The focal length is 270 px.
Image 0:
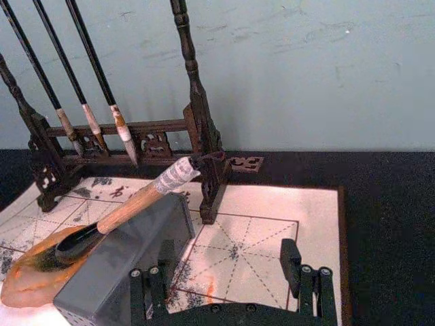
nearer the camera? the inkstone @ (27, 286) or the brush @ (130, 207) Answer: brush
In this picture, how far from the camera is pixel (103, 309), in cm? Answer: 17.7
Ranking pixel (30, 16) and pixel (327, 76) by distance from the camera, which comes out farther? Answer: pixel (30, 16)
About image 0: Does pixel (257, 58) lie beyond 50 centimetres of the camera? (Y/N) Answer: N.
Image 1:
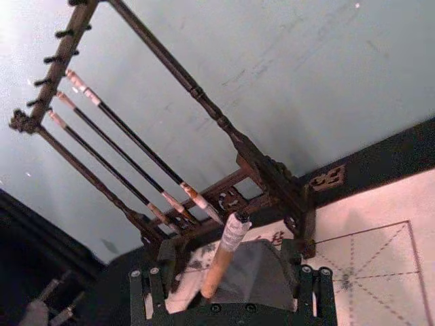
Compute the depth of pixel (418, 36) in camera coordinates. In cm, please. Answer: 26.8
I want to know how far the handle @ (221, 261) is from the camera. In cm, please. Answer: 20.0
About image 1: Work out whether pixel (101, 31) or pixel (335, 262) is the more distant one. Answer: pixel (101, 31)
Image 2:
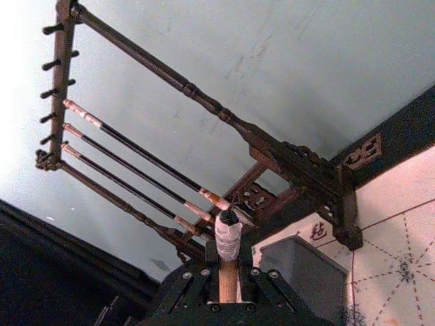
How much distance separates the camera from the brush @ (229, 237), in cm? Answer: 14.5
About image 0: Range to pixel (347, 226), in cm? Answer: 26.5
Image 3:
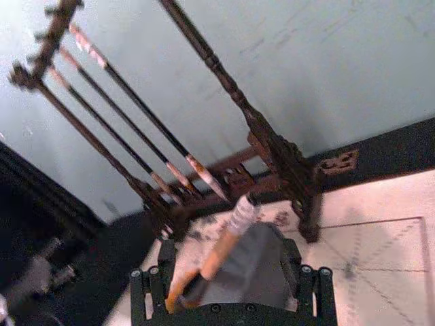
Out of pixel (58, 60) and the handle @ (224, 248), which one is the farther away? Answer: pixel (58, 60)
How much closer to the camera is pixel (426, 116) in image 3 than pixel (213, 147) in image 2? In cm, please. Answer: 14.2
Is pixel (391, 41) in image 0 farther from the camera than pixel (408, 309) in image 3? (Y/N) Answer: Y.
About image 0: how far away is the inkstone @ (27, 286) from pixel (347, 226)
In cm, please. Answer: 32.0
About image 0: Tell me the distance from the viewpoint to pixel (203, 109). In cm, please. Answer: 27.7
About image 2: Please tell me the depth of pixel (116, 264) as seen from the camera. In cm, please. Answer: 95.2
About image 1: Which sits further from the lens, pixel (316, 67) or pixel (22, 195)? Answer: pixel (22, 195)
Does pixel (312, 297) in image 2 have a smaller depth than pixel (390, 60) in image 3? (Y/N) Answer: Y.
